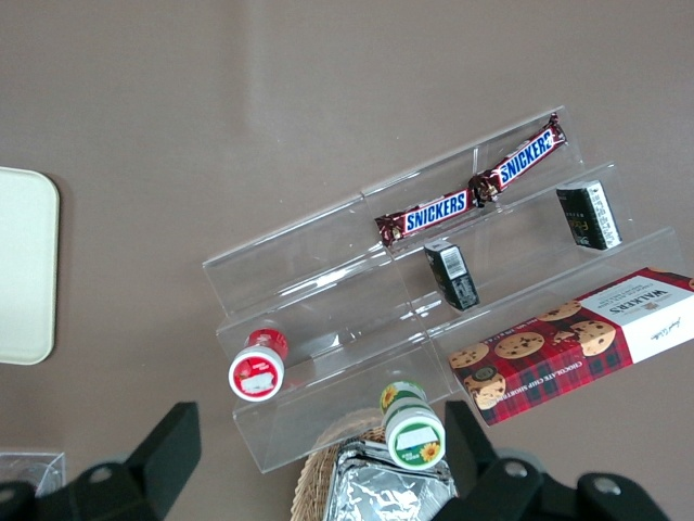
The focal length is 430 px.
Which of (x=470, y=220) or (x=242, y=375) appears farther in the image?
(x=470, y=220)

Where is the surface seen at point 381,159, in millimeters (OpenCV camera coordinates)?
(36, -129, 565)

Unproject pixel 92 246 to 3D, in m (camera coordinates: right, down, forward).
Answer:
(-0.336, -0.013, 0.558)

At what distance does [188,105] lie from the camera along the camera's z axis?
1.777 feet

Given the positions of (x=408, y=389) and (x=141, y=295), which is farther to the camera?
(x=141, y=295)

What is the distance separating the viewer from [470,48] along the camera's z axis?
0.551m

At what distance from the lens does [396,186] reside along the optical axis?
0.569m

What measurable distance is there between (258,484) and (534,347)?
1.471ft

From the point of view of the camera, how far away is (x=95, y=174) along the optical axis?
0.547 m

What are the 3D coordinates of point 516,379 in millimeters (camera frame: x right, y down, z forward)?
(137, 102, 362)

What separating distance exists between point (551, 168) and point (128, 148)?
1.790ft

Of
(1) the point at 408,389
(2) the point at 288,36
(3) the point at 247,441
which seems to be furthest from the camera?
(2) the point at 288,36

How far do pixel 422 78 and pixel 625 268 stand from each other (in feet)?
1.108

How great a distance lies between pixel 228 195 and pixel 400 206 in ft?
0.740

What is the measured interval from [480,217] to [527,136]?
0.129 m

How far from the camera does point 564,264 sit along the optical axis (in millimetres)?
584

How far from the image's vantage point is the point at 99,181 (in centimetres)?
54.8

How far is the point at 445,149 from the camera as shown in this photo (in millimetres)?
567

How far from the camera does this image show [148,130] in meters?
0.543

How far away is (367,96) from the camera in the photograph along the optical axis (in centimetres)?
55.2

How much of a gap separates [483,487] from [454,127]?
1.739 ft

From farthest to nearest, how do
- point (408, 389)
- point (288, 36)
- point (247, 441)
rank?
point (288, 36)
point (247, 441)
point (408, 389)

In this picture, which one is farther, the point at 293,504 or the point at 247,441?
the point at 293,504
